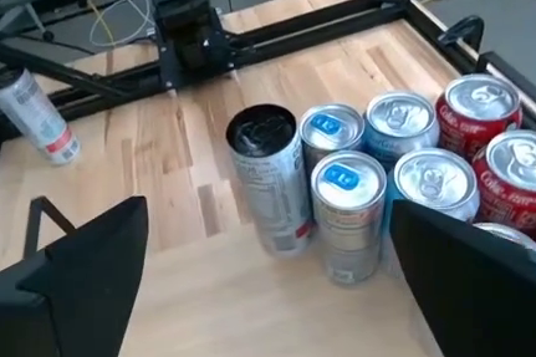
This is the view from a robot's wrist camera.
Question: To keep away from the red-and-white can @ (525, 163), should the gripper head left or head right?
Answer: Left

Question: The red-lettered can @ (478, 106) doesn't move. Which direction in the frame, up or down, does the red-and-white can @ (525, 163) have to travel to reach it?
Answer: Up

Question: From the camera's perspective, does the hand sit right or left of the red-lettered can @ (478, 106)?
Answer: Left

